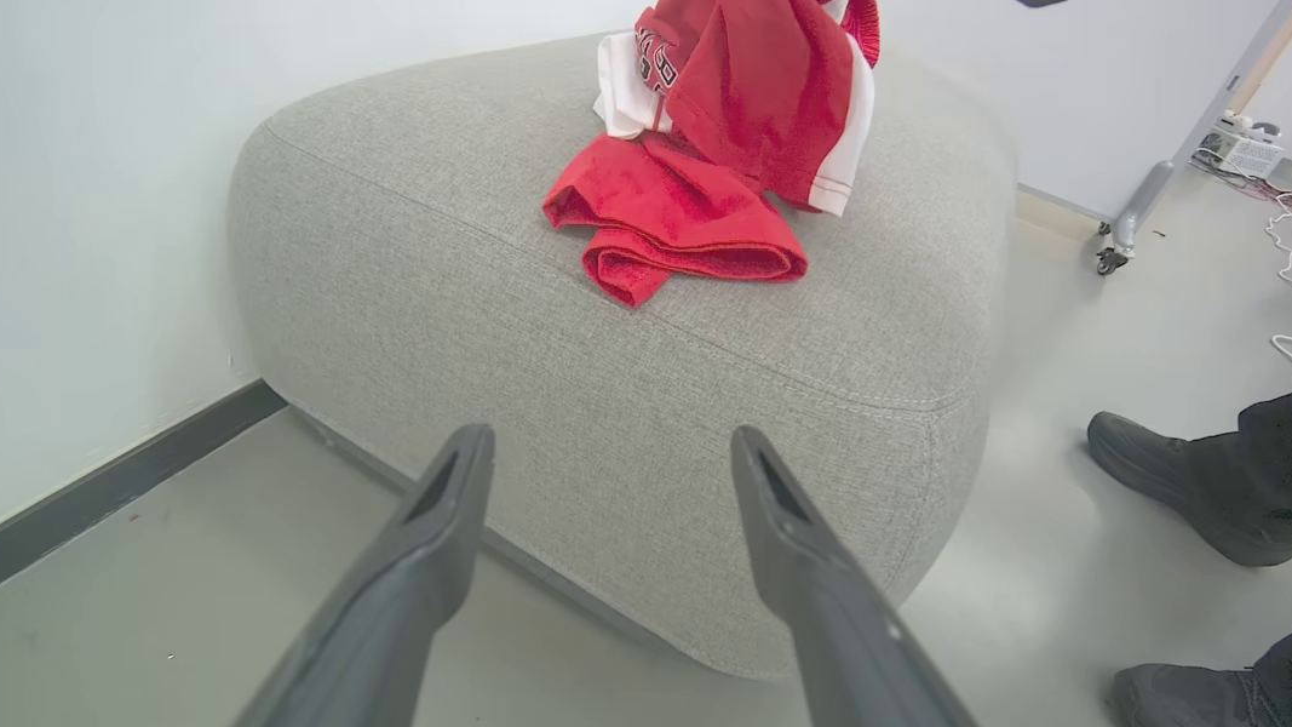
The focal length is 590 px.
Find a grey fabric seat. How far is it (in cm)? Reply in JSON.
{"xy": [434, 322], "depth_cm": 36.8}
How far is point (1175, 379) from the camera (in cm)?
104.1
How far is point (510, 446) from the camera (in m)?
0.39
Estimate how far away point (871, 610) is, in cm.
8.5
